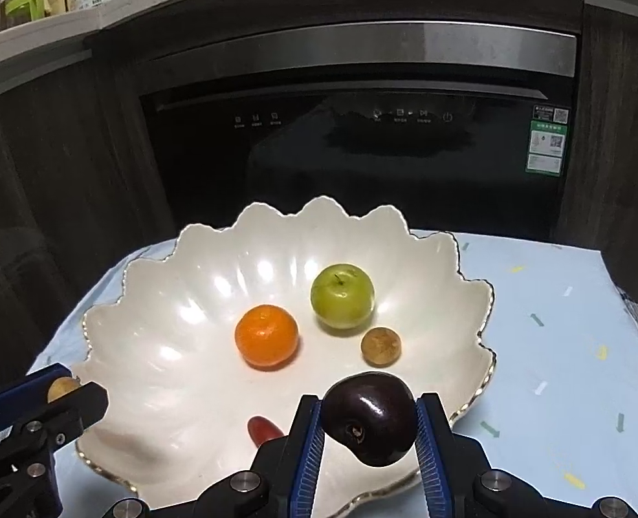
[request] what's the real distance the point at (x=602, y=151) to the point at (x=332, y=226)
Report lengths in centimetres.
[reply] 33.3
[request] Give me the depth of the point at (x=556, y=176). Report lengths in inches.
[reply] 16.2
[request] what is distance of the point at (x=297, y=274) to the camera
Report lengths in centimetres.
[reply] 35.1
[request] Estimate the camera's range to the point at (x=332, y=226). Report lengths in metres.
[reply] 0.348
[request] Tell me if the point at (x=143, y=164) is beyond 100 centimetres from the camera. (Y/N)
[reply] N
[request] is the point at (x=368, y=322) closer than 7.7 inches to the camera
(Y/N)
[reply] N
